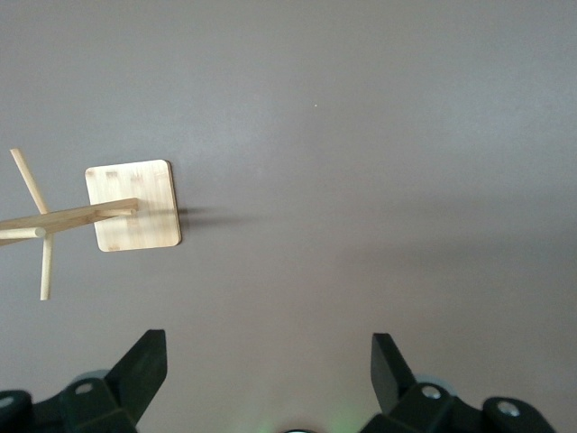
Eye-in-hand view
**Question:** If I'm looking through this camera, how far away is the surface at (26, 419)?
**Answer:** 9.8 centimetres

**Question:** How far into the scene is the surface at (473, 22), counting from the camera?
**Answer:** 56.4 centimetres

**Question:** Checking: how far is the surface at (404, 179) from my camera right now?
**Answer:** 61.2 centimetres

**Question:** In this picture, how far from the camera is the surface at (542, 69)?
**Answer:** 56.8 centimetres

